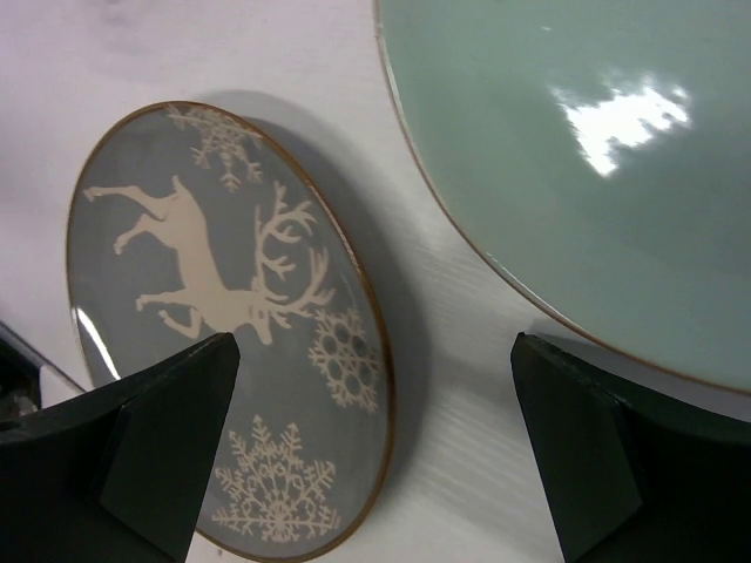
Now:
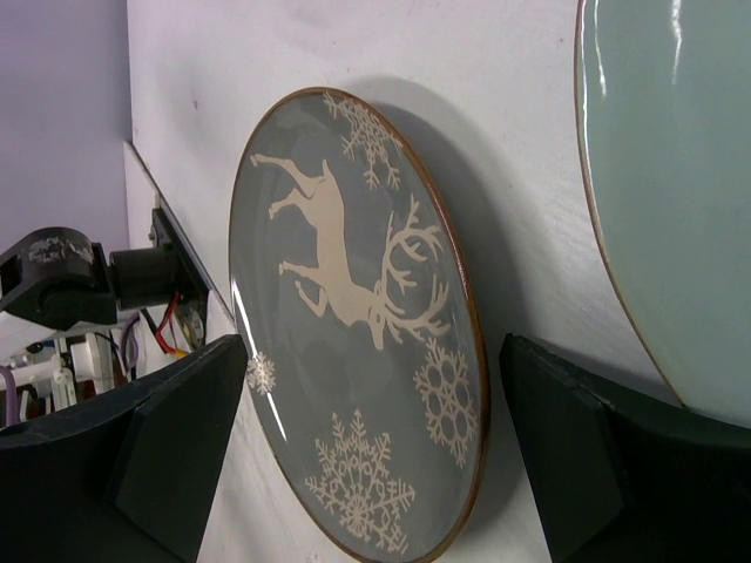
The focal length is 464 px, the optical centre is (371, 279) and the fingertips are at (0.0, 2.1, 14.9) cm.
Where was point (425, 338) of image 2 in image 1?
[313, 312]
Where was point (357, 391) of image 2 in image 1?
[251, 395]
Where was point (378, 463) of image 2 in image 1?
[290, 458]
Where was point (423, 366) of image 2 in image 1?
[315, 340]
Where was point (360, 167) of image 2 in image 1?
[217, 172]
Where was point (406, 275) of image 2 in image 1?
[282, 260]
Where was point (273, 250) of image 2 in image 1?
[127, 287]
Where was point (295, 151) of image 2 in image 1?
[138, 175]
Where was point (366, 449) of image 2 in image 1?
[274, 451]
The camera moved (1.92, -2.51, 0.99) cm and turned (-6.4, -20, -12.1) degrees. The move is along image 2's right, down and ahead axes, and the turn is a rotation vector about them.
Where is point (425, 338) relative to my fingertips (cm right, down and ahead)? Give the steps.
Match in image 1: (313, 312)
Lens distortion: small
With the camera's turn undone = (313, 312) rotated by (6.4, 20, 12.1) degrees = (476, 264)
Shift in y = 264 - 338 = -74 px
Pixels from centre = 264 - 279 = -15 px
Depth = (focal length × move down - pixels from centre × move ahead) / shift = (464 × (-2.51) - (-15) × 0.99) / (-74) = (-1164.64 - (-14.85)) / (-74) = -1149.79 / (-74) = 15.5 cm
Right of the camera = (x - centre x) × depth / focal length = (425 - 371) × 15.5 / 464 = 1.8 cm
Down from the camera = (y - centre y) × depth / focal length = (338 - 279) × 15.5 / 464 = 2.0 cm
From the fingertips = (right, down, depth) - fingertips = (1.8, 2.0, 15.5) - (0.0, 2.1, 14.9) = (1.8, -0.1, 0.6) cm
If I closed now, would that point be between the fingertips? yes
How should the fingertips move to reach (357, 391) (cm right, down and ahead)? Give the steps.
Match in image 1: (251, 395)
Lens distortion: small
With the camera's turn undone = (251, 395) rotated by (6.4, 20, 12.1) degrees = (400, 329)
Shift in y = 329 - 391 = -62 px
Pixels from centre = 329 - 279 = 50 px
Depth = (focal length × move down - pixels from centre × move ahead) / shift = (464 × (-2.51) - 50 × 0.99) / (-62) = (-1164.64 - 49.5) / (-62) = -1214.14 / (-62) = 19.6 cm
Right of the camera = (x - centre x) × depth / focal length = (357 - 371) × 19.6 / 464 = -0.6 cm
Down from the camera = (y - centre y) × depth / focal length = (391 - 279) × 19.6 / 464 = 4.7 cm
From the fingertips = (right, down, depth) - fingertips = (-0.6, 4.7, 19.6) - (0.0, 2.1, 14.9) = (-0.6, 2.6, 4.7) cm
If I closed now, would that point be between the fingertips? no
